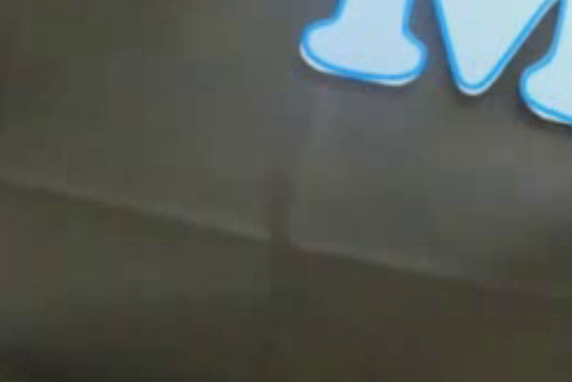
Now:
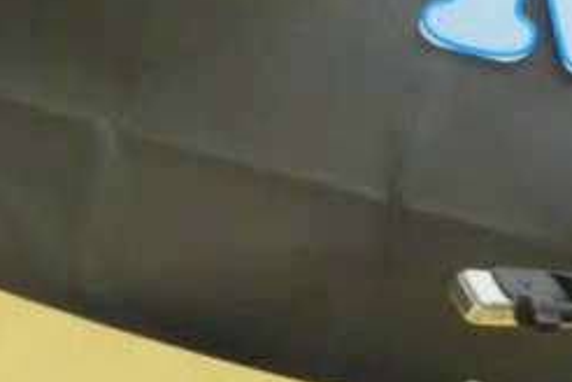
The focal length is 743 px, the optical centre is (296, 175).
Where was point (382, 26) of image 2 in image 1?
[260, 51]
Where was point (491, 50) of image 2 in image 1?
[378, 72]
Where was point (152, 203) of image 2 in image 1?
[23, 249]
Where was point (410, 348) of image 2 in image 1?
out of view
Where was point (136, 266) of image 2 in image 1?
[11, 316]
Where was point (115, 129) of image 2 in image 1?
out of view
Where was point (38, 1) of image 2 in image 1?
out of view
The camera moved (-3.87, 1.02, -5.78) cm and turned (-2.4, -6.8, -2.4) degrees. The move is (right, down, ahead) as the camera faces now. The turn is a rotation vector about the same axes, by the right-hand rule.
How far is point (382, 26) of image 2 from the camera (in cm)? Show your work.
Same point in image 1: (260, 51)
Lens distortion: too large to triangulate
Estimated depth: about 82.3 cm
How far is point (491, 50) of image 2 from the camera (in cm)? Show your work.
Same point in image 1: (378, 72)
Lens distortion: too large to triangulate
Estimated depth: about 81.0 cm
